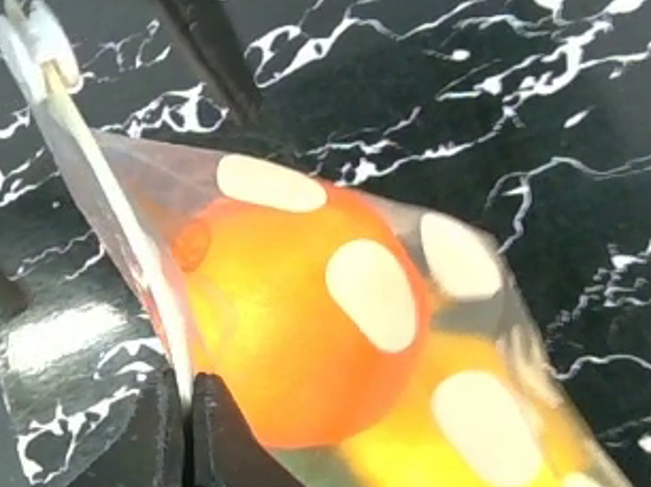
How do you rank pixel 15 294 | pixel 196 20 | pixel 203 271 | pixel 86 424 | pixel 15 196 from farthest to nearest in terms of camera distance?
1. pixel 15 196
2. pixel 86 424
3. pixel 203 271
4. pixel 15 294
5. pixel 196 20

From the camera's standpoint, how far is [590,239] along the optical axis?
379 millimetres

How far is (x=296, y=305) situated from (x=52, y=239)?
237 mm

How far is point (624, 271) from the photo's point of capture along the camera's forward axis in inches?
14.76

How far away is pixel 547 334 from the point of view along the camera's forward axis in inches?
14.53

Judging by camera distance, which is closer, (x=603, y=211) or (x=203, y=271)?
(x=203, y=271)

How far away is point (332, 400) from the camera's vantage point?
0.19 metres

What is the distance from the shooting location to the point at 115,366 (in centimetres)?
37.4

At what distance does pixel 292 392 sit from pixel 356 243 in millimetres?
42

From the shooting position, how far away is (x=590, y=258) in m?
0.38

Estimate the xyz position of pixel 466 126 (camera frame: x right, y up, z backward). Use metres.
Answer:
(0.063, 0.053, -0.396)

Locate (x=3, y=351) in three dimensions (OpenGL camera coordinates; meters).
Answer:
(-0.154, -0.052, -0.380)

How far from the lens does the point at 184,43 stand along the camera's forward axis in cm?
13.6

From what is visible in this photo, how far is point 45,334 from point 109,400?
4.5 cm

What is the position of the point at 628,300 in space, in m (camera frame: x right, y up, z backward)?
(0.126, -0.025, -0.371)

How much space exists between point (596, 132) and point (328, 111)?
0.389 feet

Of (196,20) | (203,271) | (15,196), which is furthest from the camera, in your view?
(15,196)

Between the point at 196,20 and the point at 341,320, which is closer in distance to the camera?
the point at 196,20

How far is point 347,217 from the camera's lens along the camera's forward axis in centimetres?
20.9

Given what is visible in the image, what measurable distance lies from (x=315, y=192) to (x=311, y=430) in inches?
2.35

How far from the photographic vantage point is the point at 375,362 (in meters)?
0.20

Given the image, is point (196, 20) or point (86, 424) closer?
point (196, 20)

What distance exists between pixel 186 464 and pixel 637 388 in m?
0.30
